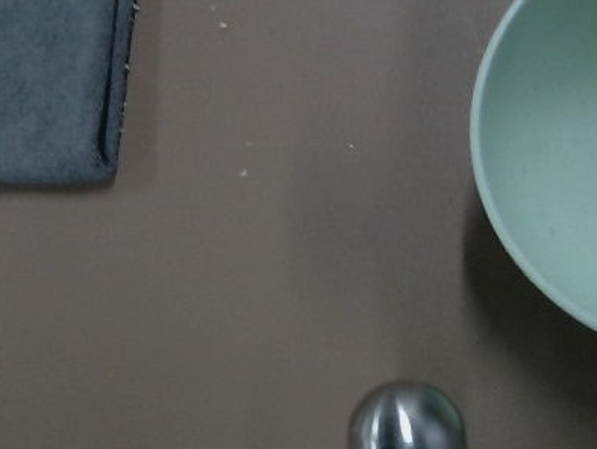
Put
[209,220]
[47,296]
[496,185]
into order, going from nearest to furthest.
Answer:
[496,185] → [209,220] → [47,296]

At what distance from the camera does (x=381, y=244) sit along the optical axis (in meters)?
0.27

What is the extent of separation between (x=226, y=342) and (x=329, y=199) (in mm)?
71

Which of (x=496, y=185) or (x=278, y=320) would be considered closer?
(x=496, y=185)

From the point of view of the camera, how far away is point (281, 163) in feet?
0.94

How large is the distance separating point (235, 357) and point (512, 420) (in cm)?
10.9

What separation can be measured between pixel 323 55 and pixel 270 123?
0.04 metres

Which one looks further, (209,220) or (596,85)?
(209,220)

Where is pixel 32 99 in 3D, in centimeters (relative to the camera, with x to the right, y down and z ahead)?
(-11.9, -5.6, 32.2)

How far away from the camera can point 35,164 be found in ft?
1.03

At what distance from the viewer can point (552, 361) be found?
24.0 cm

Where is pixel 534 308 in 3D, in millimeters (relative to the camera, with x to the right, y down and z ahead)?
(84, 30, 245)

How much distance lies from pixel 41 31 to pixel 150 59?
0.05 m

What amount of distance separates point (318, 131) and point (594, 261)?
11.8 cm

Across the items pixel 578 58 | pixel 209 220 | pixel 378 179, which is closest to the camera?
pixel 578 58

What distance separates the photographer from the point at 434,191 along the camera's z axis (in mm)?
264

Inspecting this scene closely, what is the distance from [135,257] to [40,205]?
0.184 feet

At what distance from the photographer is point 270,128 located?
291 millimetres

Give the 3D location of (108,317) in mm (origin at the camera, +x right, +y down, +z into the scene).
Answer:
(-80, 40, 304)

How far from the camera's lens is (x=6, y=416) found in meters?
0.31

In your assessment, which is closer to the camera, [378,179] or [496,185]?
[496,185]

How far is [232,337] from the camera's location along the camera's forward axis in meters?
0.28

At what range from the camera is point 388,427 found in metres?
0.13
